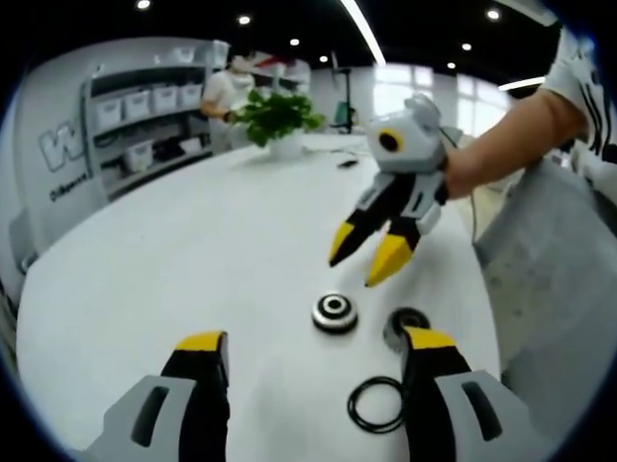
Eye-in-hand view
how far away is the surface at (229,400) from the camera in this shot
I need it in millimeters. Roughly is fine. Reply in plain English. Roughly 115 mm.
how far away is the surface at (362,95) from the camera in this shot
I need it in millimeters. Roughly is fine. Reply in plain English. Roughly 4300 mm.
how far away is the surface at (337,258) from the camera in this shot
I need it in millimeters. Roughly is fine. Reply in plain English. Roughly 210 mm.
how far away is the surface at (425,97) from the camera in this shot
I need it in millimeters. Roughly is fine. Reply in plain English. Roughly 160 mm.
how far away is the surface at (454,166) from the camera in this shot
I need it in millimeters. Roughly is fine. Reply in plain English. Roughly 195 mm.
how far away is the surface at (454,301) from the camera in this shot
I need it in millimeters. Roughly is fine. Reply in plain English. Roughly 186 mm.
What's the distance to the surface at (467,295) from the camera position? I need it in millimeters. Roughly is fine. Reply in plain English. Depth: 189 mm.
